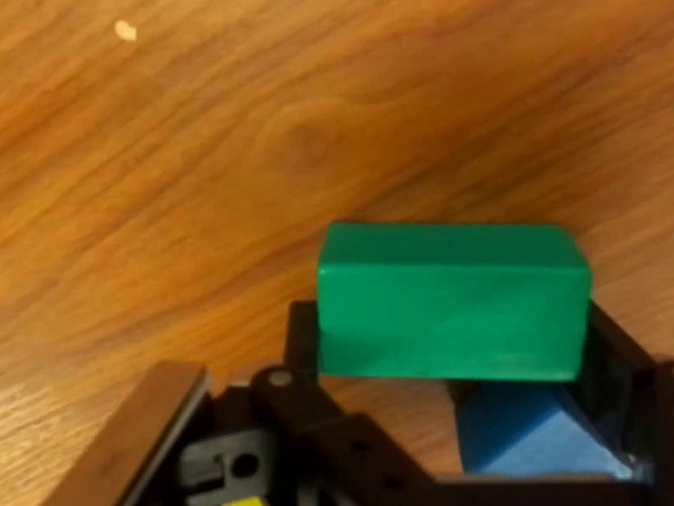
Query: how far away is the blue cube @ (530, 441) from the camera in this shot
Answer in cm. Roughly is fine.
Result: 15
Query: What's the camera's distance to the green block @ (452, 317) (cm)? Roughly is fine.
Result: 14
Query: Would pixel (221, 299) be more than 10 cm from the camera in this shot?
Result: Yes
